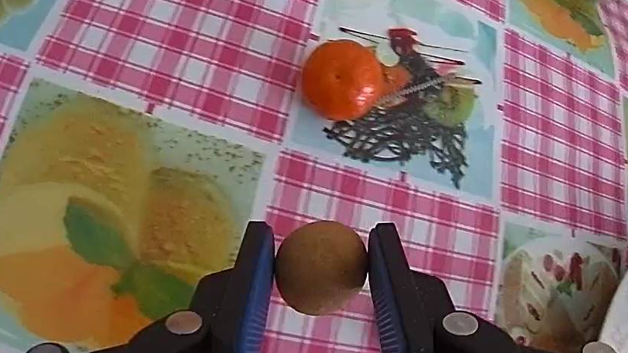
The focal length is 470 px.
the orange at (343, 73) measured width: 3.7 cm.
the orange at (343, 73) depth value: 20.3 cm.
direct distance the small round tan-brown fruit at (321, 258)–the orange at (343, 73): 10.6 cm.
